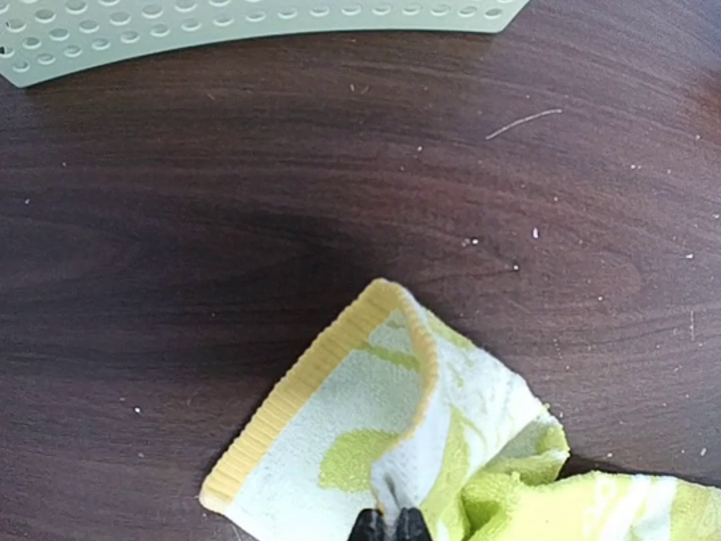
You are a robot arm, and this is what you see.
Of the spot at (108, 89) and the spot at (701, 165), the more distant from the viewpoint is the spot at (701, 165).
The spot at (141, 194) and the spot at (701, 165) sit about 0.342 m from each other.
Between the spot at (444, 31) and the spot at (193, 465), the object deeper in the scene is the spot at (444, 31).
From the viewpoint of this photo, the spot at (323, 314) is 0.192 m away.
